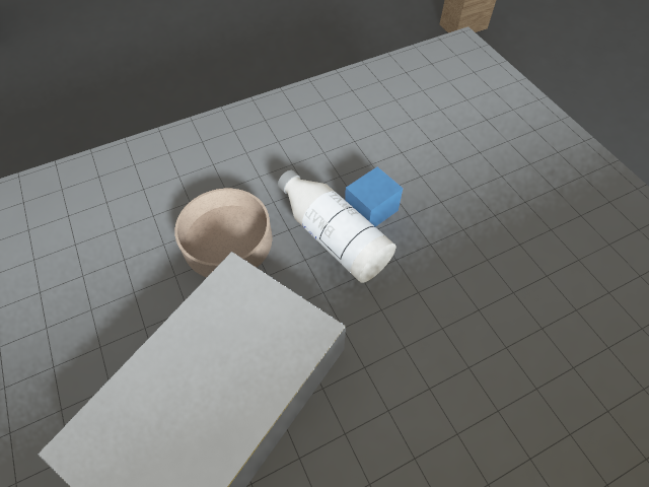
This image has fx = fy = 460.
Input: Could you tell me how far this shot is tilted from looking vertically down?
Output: 33°
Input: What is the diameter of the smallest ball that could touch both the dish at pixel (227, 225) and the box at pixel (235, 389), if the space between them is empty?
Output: 6 mm
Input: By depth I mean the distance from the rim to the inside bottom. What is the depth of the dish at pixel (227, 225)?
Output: 33 mm
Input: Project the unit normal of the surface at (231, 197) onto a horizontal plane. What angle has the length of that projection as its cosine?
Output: 0°
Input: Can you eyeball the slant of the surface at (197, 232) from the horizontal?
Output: 0°
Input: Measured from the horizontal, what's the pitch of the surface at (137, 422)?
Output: 0°
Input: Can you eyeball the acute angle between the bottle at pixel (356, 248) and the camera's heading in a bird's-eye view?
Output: 41°
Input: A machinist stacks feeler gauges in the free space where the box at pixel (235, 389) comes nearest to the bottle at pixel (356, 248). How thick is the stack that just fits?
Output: 73 mm
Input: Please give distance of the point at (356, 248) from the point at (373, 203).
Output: 77 mm
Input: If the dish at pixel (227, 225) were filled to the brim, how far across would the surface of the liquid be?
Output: 112 mm
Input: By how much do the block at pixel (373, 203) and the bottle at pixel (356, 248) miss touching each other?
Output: 8 mm
